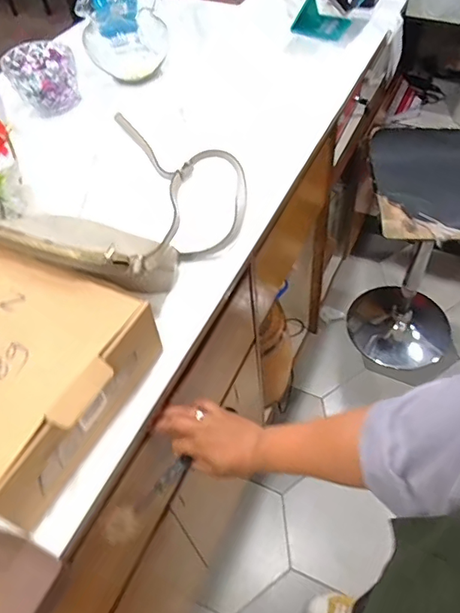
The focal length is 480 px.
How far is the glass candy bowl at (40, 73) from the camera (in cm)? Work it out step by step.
Opposite edges: (1, 71), (76, 71)
True span ~ 16.5 cm
Span in the image = 76 - 1 = 75 px
Depth = focal length * true span / span in the image = 480 * 16.5 / 75 = 105.6 cm
